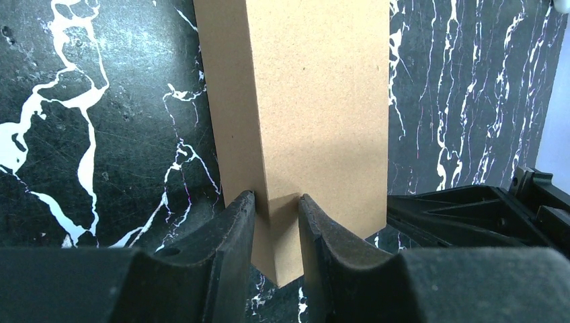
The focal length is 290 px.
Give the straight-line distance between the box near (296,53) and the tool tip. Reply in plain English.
The gap from the gripper tips to the box is around 2.8 inches.
